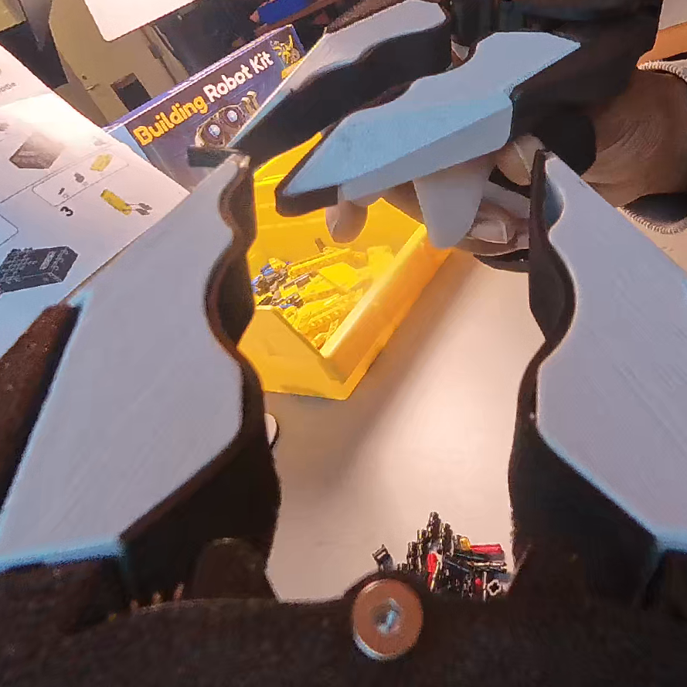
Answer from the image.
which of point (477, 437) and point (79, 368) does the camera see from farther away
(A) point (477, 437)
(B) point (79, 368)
(A)
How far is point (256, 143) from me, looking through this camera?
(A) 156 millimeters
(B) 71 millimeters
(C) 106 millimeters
(A)
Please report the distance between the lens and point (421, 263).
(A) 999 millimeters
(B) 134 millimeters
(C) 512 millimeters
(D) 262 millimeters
(C)
